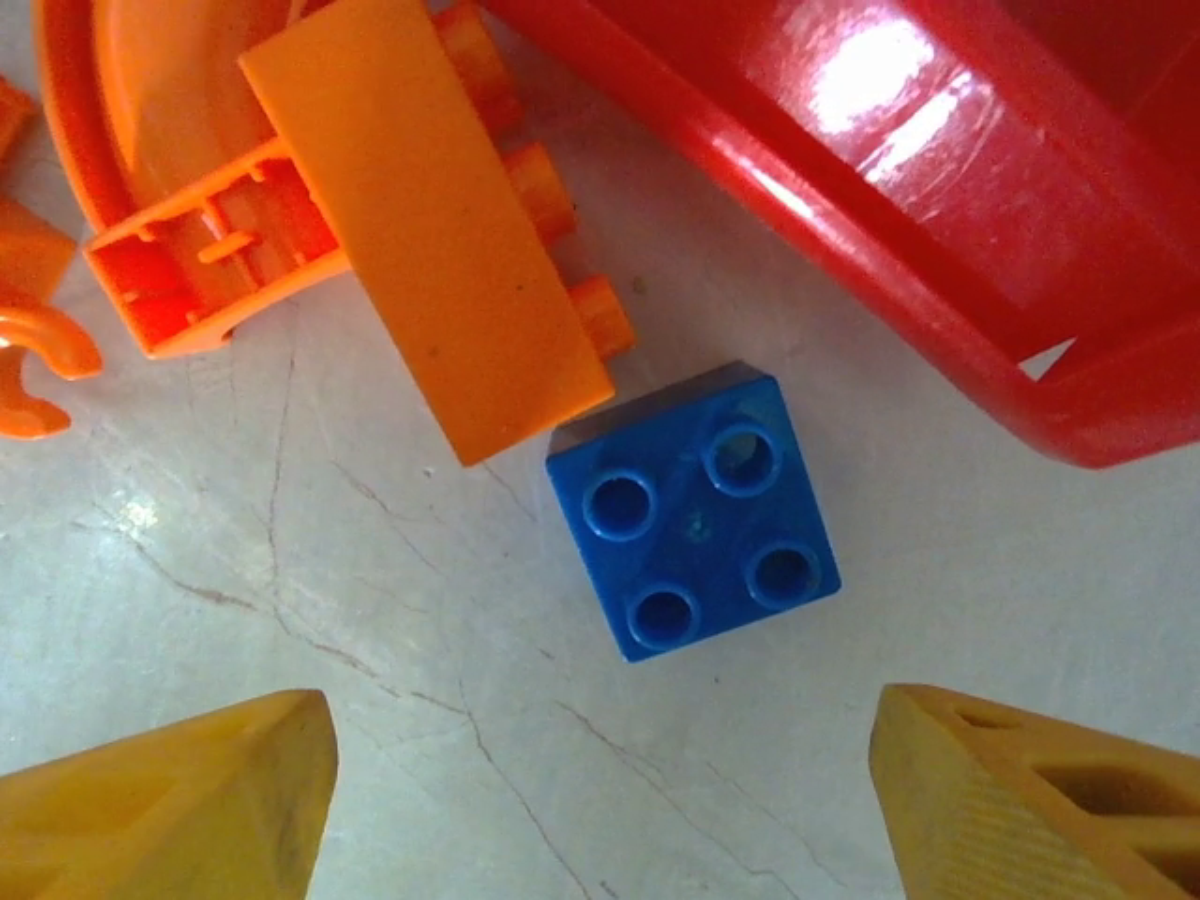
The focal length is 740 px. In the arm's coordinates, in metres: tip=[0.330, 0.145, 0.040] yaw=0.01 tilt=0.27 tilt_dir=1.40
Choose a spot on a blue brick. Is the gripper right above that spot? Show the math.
Blue brick: pixel (694, 510)
Spot straight below the gripper: (593, 634)
Offset right in the picture ≈ 0.012 m
Offset up in the picture ≈ 0.027 m
Picture right, in the arm's axes = (cos(yaw), sin(yaw)) = (cos(0.01), sin(0.01)) = (1.000, 0.010)
Picture up, in the arm's axes = (-sin(yaw), cos(yaw)) = (-0.010, 1.000)
Move = offset right × picture right + offset up × picture up = 0.012 × (1.000, 0.010) + 0.027 × (-0.010, 1.000) = (0.012, 0.027) m
Goal = tip + move = (0.330, 0.145) + (0.012, 0.027) = (0.342, 0.172) m
Length of the move = √(0.012² + 0.027²) = 0.030 m
Lined up (within 0.02 m)? 0.030 ≥ 0.02, so no
